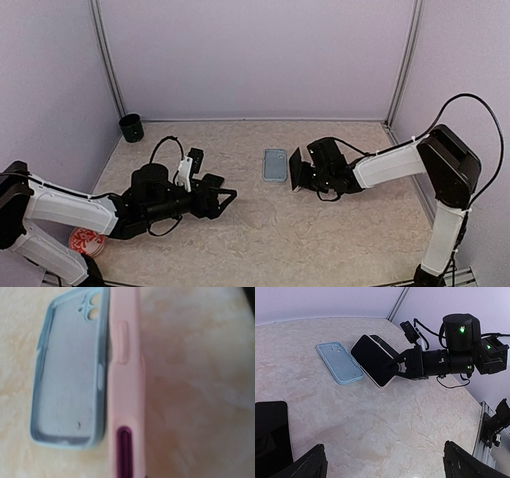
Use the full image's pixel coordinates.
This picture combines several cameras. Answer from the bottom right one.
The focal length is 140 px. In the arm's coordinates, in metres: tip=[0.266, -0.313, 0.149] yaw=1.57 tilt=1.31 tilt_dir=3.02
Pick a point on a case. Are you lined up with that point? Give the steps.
Case: at (339, 362)
Where the gripper would land, going straight down: (347, 476)
Offset right in the picture ≈ -0.063 m
Offset up in the picture ≈ 0.255 m
Picture right, in the arm's axes = (cos(yaw), sin(yaw)) = (cos(1.57), sin(1.57)) = (0.001, 1.000)
Picture up, in the arm's axes = (-sin(yaw), cos(yaw)) = (-1.000, 0.001)
Move = offset right × picture right + offset up × picture up = -0.063 × (0.001, 1.000) + 0.255 × (-1.000, 0.001) = (-0.255, -0.063) m
Target = tip + move = (0.266, -0.313) + (-0.255, -0.063) = (0.011, -0.376) m
Distance to move = √((-0.255)² + (-0.063)²) = 0.263 m
Lined up (within 0.02 m)? 0.263 ≥ 0.02, so no
